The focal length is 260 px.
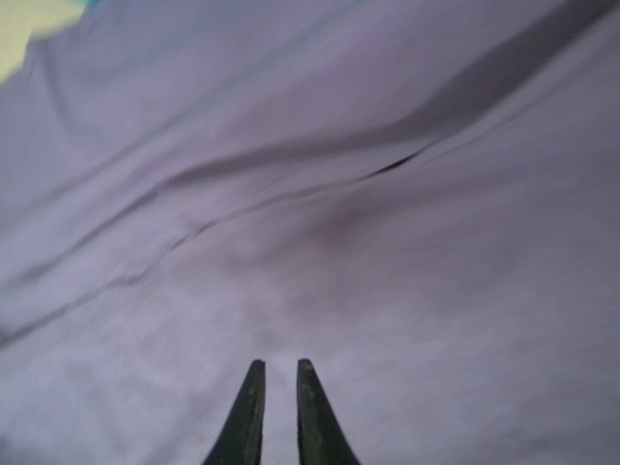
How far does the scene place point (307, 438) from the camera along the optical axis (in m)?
0.063

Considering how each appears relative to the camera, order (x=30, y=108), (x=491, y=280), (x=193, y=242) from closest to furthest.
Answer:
(x=491, y=280), (x=193, y=242), (x=30, y=108)

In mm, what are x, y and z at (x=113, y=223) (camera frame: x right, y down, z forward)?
(-143, -7, 175)

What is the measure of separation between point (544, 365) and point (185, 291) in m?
0.198

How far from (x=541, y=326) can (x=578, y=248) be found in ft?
0.124

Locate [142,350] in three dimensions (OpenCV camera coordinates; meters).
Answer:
(-0.118, 0.077, 0.172)

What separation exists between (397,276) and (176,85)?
18.0 centimetres

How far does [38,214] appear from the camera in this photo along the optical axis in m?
0.187

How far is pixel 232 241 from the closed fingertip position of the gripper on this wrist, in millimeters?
89

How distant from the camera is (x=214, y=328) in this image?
164 mm

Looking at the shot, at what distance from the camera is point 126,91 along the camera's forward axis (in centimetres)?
17.3

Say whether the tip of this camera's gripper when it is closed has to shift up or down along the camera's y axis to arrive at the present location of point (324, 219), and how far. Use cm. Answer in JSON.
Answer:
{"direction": "up", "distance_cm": 5.7}

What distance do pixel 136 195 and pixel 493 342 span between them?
0.747 ft

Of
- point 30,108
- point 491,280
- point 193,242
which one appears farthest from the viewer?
point 30,108

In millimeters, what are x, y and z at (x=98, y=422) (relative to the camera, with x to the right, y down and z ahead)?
(-157, 132, 178)

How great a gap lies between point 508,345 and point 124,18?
1.005ft

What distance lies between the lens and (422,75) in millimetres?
145

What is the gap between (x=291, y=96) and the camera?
15.5cm

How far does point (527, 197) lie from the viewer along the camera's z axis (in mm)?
139

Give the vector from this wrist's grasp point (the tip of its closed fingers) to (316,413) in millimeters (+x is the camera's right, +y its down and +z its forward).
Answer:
(13, -5, -24)

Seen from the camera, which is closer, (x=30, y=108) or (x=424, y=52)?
(x=424, y=52)

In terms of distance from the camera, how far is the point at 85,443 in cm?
18.1

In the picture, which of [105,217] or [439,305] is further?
[105,217]

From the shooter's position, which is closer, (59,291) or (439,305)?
(439,305)

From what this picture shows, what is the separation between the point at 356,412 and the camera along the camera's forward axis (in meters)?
0.154

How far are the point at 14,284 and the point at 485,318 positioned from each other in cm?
33.8

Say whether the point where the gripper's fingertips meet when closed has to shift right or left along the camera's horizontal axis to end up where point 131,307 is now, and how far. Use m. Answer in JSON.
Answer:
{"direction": "left", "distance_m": 0.114}
